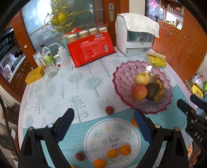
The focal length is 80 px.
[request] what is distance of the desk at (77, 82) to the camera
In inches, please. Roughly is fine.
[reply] About 16 in
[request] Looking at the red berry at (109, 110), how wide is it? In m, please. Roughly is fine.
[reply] About 0.03 m
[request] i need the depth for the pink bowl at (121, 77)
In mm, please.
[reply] About 344 mm
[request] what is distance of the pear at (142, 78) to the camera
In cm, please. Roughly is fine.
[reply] About 31 cm
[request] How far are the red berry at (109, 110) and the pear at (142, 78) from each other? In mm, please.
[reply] About 194 mm
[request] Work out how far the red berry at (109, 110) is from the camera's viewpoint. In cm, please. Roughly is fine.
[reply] About 28 cm
